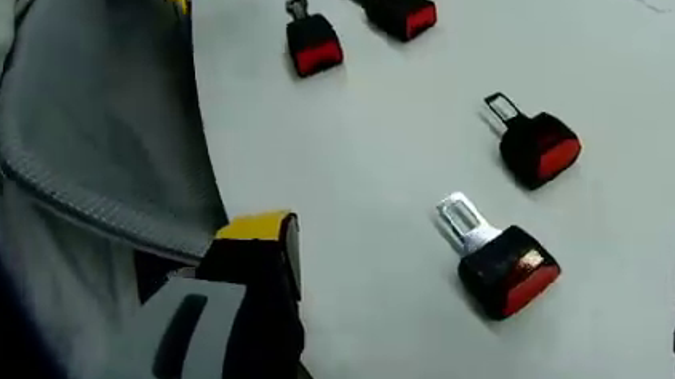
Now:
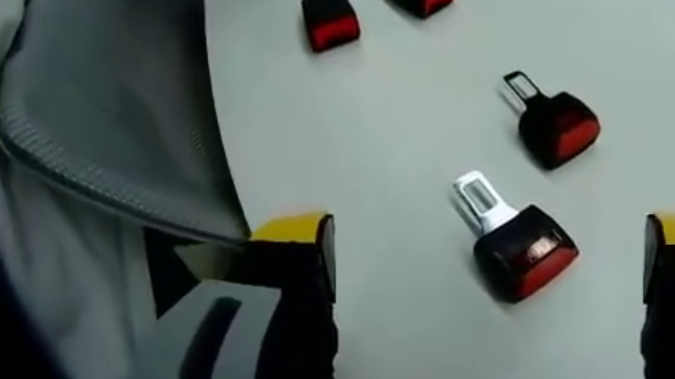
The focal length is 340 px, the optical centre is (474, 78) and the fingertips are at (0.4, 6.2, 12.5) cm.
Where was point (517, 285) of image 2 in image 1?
[501, 303]
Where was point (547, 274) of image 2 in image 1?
[531, 292]
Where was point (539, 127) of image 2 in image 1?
[520, 147]
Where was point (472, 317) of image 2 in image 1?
[458, 335]
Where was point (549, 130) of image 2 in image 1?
[530, 150]
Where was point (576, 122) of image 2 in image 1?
[556, 142]
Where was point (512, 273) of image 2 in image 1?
[496, 292]
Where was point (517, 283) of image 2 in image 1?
[501, 302]
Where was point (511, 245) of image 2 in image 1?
[494, 264]
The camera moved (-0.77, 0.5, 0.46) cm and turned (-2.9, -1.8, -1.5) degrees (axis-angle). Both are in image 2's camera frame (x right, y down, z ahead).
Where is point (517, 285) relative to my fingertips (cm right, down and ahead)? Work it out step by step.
Same point in image 1: (501, 303)
Lens distortion: too large to triangulate
Depth by eye ≈ 17.3 cm
Right of the camera ≈ 2.6 cm
Down from the camera ≈ 12.3 cm
From the fingertips = (right, down, depth) - fingertips = (2.6, 12.3, 17.3) - (0.4, 6.2, 12.5) = (2.2, 6.1, 4.8) cm
Between the fingers? no
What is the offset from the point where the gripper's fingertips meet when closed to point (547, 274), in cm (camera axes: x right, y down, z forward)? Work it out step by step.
Same point in image 1: (531, 292)
Lens distortion: too large to triangulate
Depth by eye ≈ 18.1 cm
Right of the camera ≈ 4.5 cm
Down from the camera ≈ 12.1 cm
From the fingertips = (right, down, depth) - fingertips = (4.5, 12.1, 18.1) - (0.4, 6.2, 12.5) = (4.1, 5.9, 5.6) cm
Between the fingers? no
